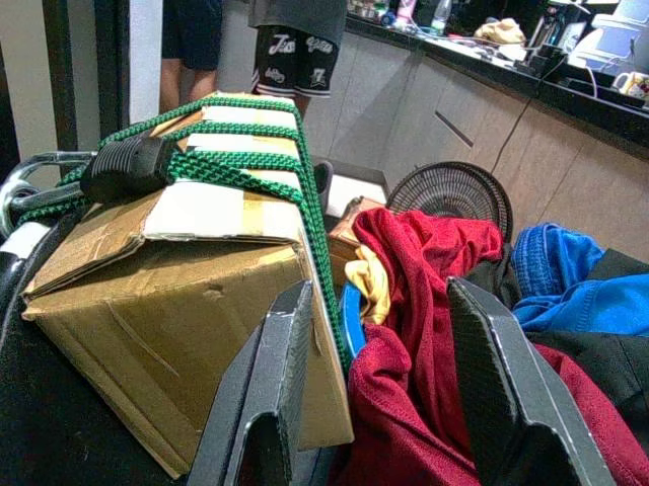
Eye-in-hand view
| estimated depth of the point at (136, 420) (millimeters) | 210 |
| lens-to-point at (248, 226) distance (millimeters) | 171 |
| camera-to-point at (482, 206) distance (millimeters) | 1020 |
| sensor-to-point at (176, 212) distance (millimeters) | 173 |
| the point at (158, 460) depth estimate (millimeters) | 238 |
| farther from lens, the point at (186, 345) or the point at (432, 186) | point at (432, 186) |
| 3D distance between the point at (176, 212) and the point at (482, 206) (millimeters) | 955 |
